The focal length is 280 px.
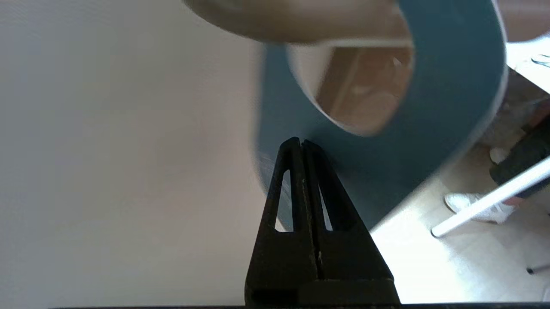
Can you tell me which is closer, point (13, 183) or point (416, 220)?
point (13, 183)

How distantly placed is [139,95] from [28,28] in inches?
2.19

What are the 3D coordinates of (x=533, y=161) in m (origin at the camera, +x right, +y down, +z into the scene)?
(0.931, 0.001, 1.011)

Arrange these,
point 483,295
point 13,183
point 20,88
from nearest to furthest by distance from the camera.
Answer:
point 20,88 < point 13,183 < point 483,295

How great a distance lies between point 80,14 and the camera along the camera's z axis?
0.122 m

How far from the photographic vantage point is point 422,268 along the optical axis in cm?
114.6

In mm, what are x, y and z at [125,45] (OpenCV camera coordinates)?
(-75, -58, 140)

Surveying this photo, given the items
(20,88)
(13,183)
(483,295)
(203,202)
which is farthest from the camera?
(483,295)

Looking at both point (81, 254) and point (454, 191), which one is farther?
point (454, 191)

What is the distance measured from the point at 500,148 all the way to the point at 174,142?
192.2 cm

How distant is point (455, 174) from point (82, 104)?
1.692m

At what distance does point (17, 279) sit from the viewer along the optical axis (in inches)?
12.81

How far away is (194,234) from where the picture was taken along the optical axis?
366mm

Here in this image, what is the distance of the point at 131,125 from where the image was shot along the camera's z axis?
18.4 centimetres

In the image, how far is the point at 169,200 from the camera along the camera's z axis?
278 millimetres

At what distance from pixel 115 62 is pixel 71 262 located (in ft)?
0.982

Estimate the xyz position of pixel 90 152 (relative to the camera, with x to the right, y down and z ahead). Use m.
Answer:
(-0.129, -0.005, 0.194)

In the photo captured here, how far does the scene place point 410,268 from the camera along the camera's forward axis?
44.89 inches

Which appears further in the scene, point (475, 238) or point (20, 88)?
point (475, 238)

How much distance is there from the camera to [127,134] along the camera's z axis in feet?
0.625

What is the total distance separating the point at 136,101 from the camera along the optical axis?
0.556ft

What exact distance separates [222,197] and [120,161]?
0.119 meters

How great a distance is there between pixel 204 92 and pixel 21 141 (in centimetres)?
11.3
